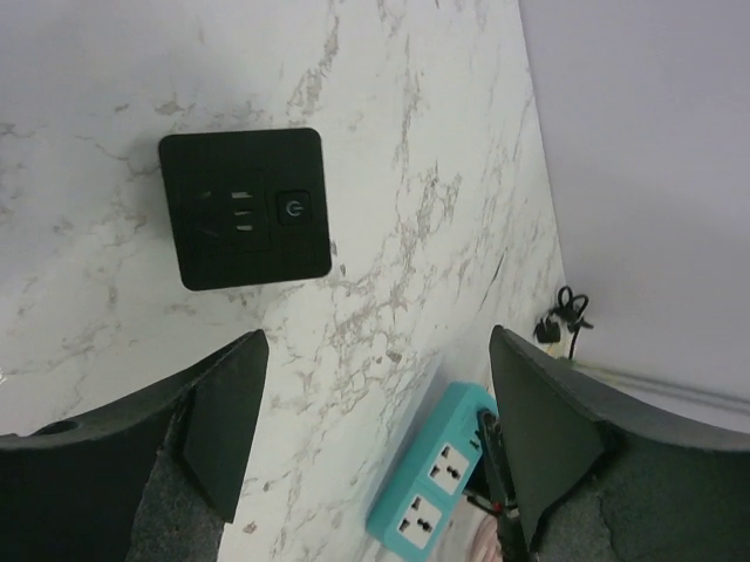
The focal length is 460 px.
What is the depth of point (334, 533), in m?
0.35
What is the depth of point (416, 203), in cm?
38.7
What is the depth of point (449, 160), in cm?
42.4
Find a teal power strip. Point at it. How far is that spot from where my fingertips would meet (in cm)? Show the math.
Where the fingertips would meet: at (376, 340), depth ≈ 14.9 cm
Teal power strip: at (410, 515), depth ≈ 37.8 cm
Forward = object depth − fingertip depth = 37.8 − 14.9 = 22.9 cm
Right of the fingertips ≈ 2.6 cm
Down from the fingertips ≈ 17.4 cm
Straight-line distance = √(forward² + right² + down²) = √(22.9² + 2.6² + 17.4²) = 28.9 cm
